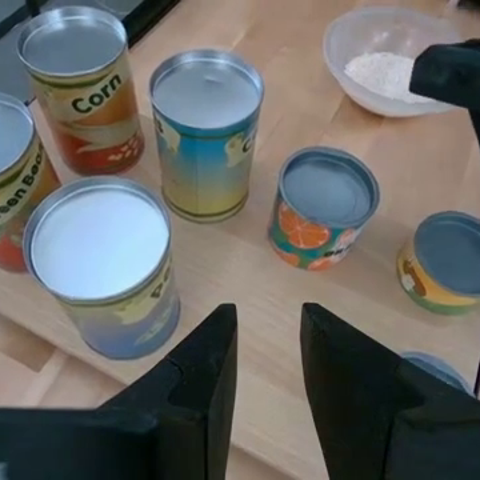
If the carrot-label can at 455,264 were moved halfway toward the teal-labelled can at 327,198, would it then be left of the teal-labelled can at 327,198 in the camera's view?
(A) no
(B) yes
A
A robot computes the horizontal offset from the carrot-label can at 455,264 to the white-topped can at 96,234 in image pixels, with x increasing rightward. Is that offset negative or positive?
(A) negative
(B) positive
A
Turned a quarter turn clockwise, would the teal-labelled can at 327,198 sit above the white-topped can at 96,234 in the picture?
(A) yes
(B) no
B
